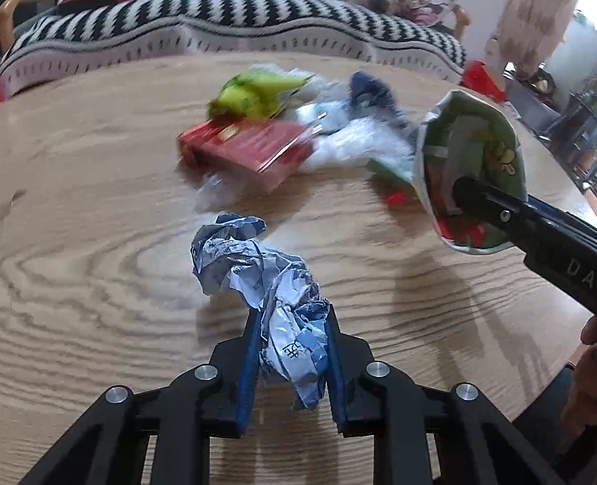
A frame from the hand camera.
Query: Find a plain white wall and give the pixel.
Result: Not in the image
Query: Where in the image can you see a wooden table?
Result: column 47, row 220
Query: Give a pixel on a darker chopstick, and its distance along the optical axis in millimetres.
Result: Can't see any darker chopstick
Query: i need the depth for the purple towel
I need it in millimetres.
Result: Not found
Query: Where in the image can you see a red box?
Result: column 248, row 148
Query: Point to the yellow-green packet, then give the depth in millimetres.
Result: column 253, row 92, 226 mm
